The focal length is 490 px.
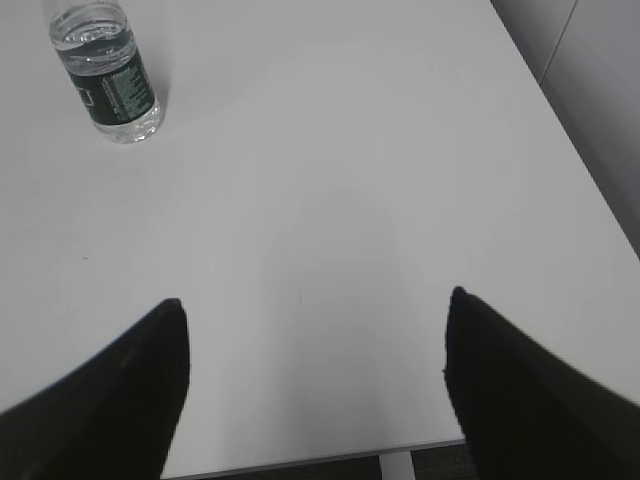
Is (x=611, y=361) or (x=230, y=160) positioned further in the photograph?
(x=230, y=160)

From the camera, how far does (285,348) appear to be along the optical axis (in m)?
0.34

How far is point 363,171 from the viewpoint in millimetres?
438

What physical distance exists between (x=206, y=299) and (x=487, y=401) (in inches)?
11.62

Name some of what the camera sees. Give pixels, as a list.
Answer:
- white table leg (397, 466)

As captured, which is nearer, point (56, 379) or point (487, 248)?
point (56, 379)

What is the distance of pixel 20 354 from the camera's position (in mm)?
343

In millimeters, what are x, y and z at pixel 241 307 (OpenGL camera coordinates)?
(-60, -63, -362)

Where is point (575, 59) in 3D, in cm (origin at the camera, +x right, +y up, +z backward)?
(25.3, 16.2, -49.5)

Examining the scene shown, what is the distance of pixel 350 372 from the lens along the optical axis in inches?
13.17

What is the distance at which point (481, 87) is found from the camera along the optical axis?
50.2 cm

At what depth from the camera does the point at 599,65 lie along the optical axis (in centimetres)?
46.1

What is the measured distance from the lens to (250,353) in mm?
343

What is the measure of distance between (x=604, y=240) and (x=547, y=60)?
24.3cm

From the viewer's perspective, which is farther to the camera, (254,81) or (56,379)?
(254,81)

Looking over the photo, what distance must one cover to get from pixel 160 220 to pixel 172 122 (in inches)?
4.55

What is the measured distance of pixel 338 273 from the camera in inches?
14.89

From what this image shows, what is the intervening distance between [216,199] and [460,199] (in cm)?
20.9
